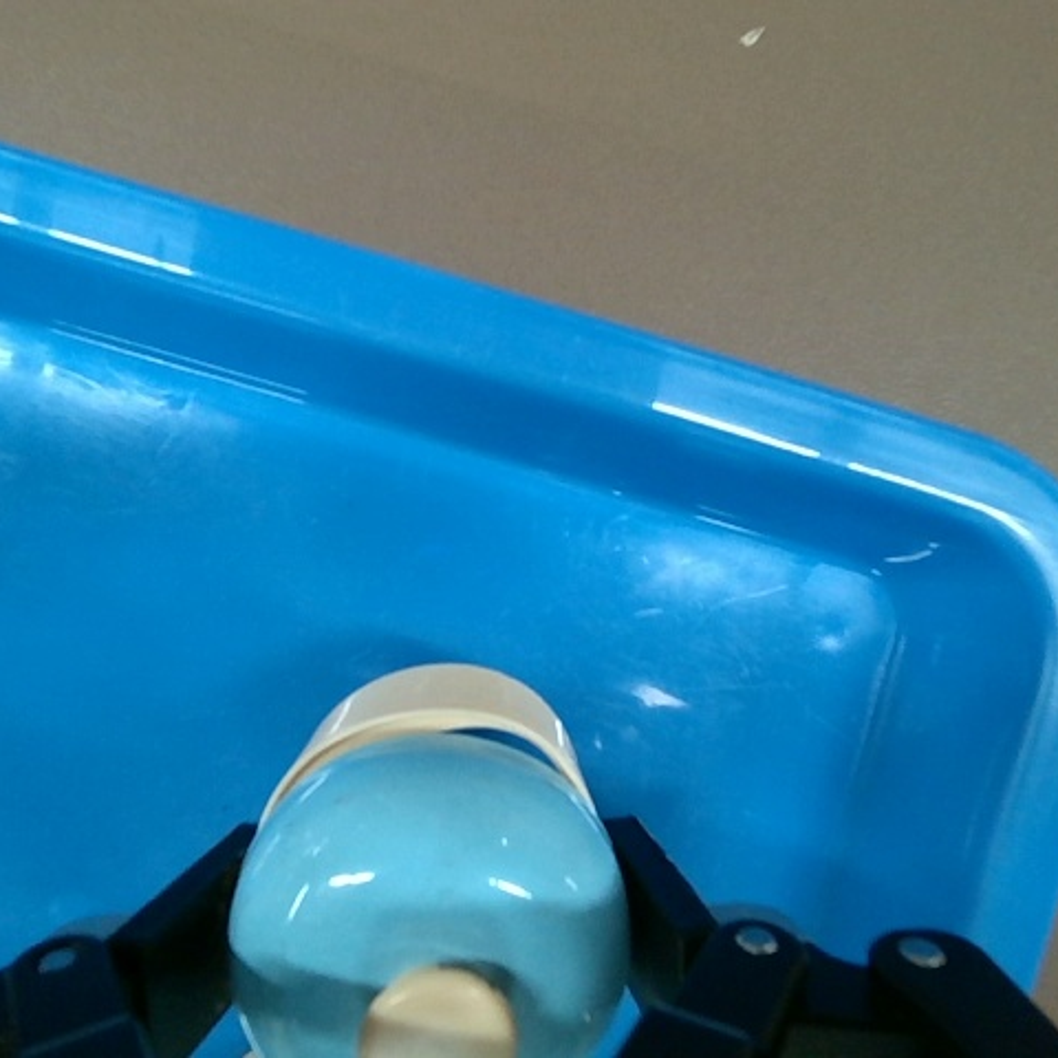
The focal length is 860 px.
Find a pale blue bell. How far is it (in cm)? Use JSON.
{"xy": [428, 871], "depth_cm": 11.0}
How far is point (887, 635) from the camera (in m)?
0.167
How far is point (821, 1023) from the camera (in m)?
0.101
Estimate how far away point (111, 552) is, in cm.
16.5
